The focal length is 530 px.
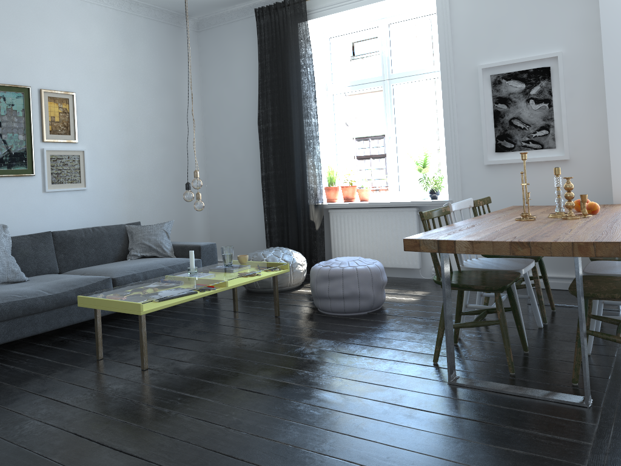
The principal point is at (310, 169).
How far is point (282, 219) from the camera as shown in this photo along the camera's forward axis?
19.3ft

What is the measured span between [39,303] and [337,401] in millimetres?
2327

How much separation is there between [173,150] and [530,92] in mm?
3925

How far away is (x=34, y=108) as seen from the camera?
494cm

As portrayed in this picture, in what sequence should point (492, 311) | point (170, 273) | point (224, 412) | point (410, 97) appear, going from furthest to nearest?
1. point (410, 97)
2. point (170, 273)
3. point (492, 311)
4. point (224, 412)

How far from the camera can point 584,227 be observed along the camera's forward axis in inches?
104

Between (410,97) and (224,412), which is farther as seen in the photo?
(410,97)

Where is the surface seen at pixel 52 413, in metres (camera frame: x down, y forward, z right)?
(1.15, 2.52, -1.22)

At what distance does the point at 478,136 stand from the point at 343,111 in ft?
5.87

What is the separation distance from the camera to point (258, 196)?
6240mm

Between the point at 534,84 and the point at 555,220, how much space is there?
5.98ft

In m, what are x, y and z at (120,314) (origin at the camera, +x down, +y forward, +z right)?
(1.22, 4.48, -1.60)

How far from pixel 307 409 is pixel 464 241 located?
1039 millimetres

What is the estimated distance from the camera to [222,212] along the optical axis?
21.5ft

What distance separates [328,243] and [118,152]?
2453 millimetres

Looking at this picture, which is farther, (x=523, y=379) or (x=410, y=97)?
(x=410, y=97)

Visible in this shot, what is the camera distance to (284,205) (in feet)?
19.2

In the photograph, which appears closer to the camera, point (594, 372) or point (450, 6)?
point (594, 372)

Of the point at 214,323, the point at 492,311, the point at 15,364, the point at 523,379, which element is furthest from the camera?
the point at 214,323

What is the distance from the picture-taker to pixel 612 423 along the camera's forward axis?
6.91 feet

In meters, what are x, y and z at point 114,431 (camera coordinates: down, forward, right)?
(1.13, 2.30, -0.84)

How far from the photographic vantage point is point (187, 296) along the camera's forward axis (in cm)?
331

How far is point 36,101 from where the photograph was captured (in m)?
4.96
